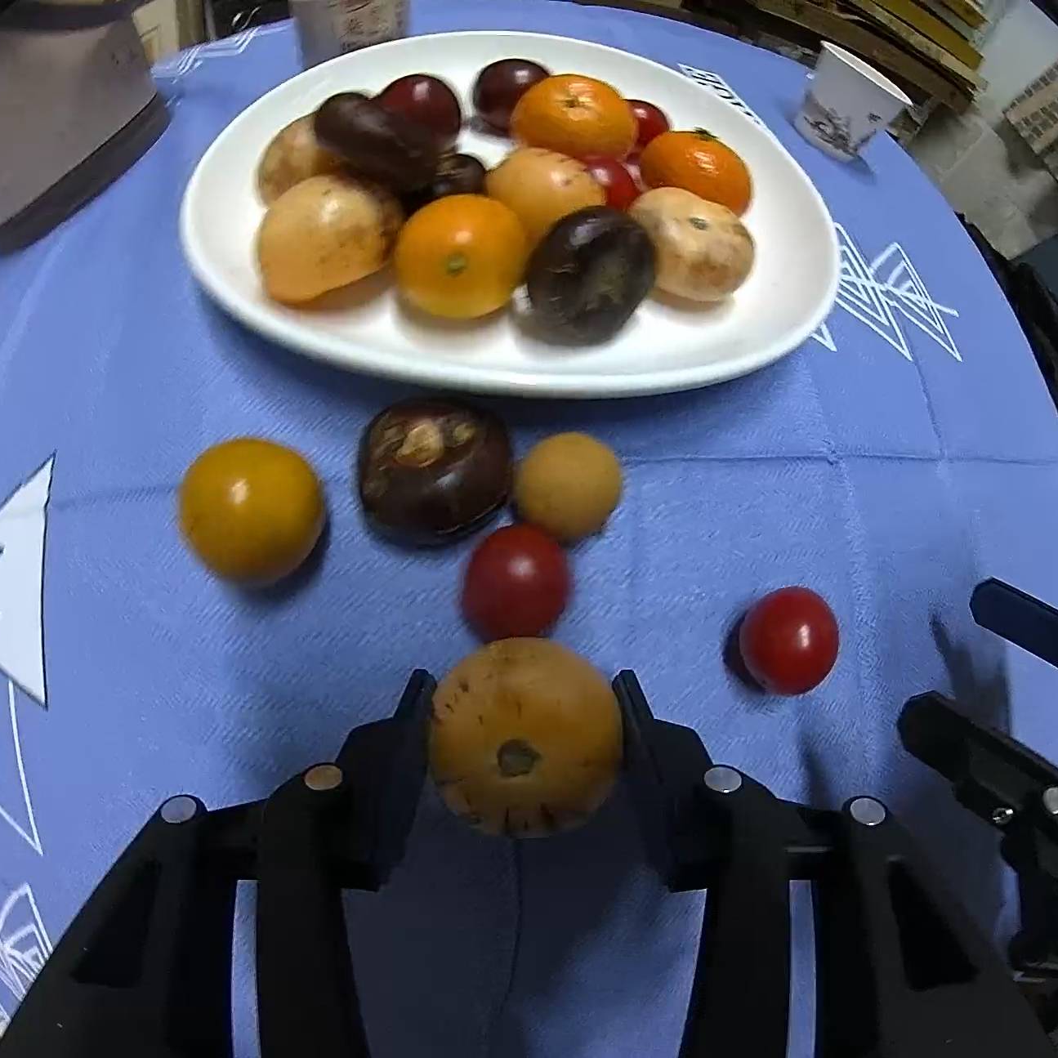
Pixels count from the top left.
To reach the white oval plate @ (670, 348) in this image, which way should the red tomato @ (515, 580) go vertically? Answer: up
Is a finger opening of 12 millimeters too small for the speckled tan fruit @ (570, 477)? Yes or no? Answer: Yes
